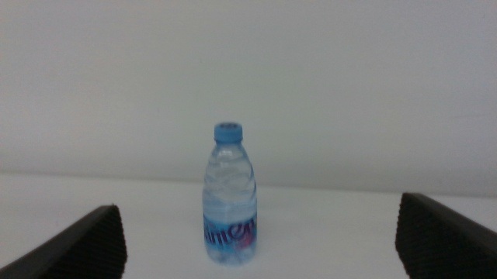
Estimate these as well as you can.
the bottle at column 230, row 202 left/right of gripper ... left
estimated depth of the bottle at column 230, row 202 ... 15 inches
